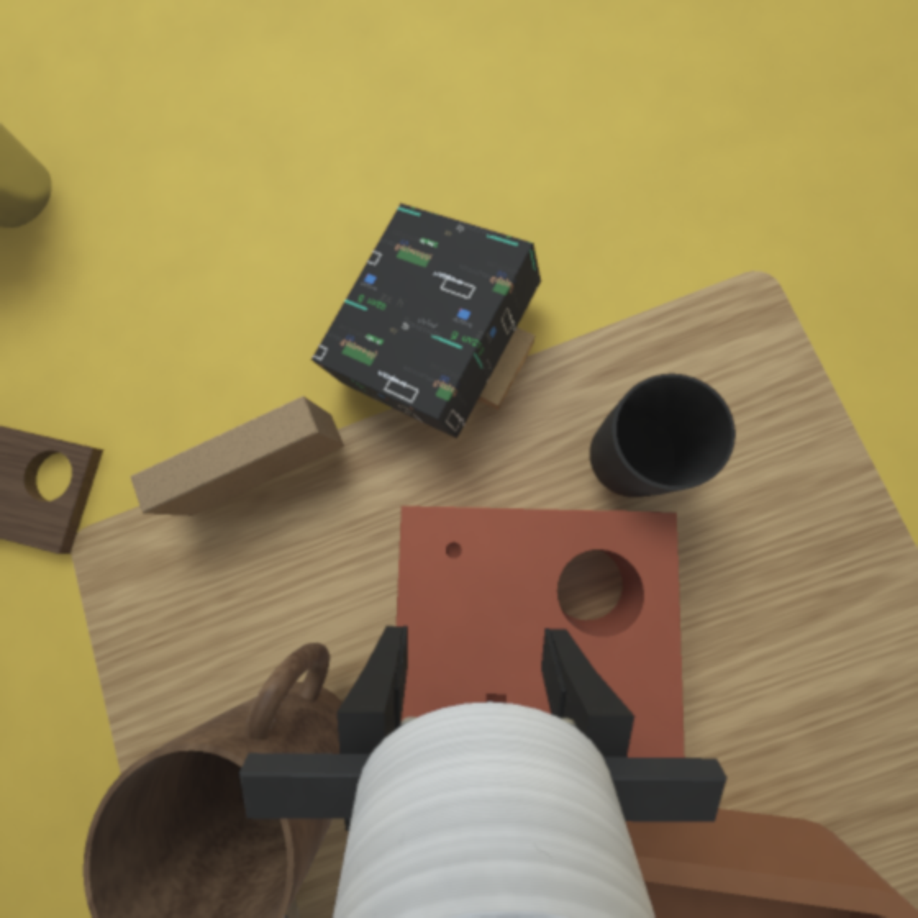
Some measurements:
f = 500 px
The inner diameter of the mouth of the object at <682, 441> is 46 mm.
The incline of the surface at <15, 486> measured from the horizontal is 1°.
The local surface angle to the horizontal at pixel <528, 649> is 0°.
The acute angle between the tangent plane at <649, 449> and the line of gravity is 90°.
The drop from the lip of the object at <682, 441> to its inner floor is 65 mm.
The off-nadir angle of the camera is 10°.
